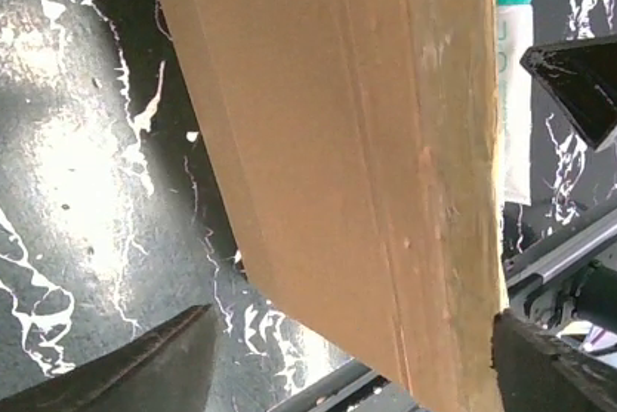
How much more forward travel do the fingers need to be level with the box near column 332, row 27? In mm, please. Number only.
82

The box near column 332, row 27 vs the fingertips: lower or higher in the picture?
higher

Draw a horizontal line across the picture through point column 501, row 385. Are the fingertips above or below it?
above

